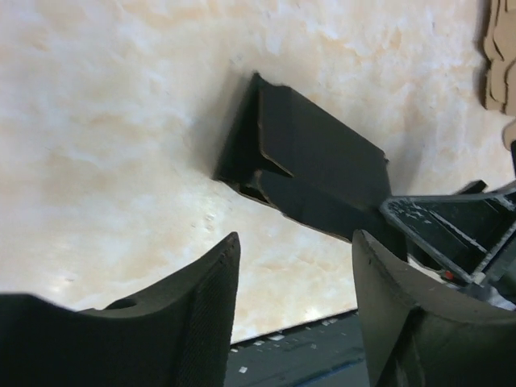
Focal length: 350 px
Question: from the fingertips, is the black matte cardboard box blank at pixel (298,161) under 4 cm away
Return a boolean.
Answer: false

